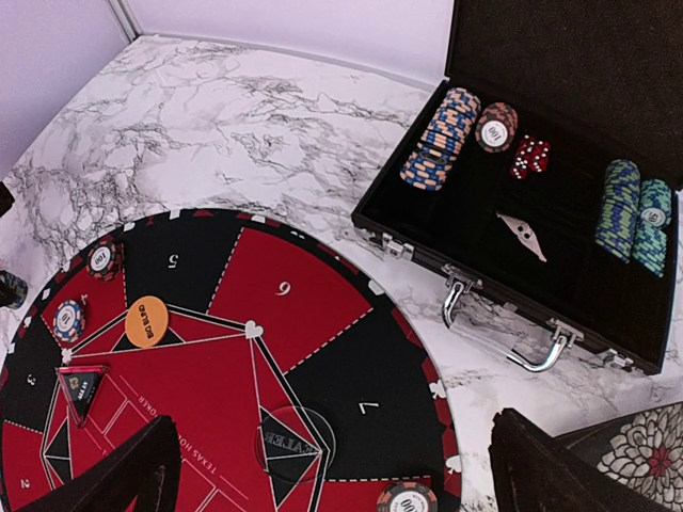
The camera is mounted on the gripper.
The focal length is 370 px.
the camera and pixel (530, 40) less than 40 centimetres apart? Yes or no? Yes
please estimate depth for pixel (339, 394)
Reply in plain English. 26.4 centimetres from the camera.
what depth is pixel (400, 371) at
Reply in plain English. 26.6 centimetres or so.
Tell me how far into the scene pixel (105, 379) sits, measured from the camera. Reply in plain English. Somewhere near 28.5 centimetres.
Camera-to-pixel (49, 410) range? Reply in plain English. Somewhere near 27.4 centimetres.
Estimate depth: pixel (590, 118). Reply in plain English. Roughly 29.2 centimetres.
